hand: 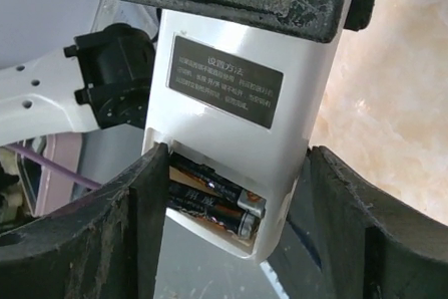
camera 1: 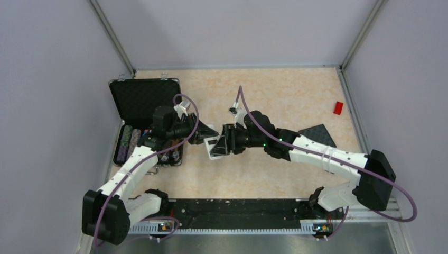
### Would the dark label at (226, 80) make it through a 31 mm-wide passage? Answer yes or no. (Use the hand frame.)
Yes

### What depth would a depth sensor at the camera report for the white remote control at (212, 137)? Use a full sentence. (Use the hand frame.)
The white remote control at (212, 137) lies at roughly 131 mm from the camera.

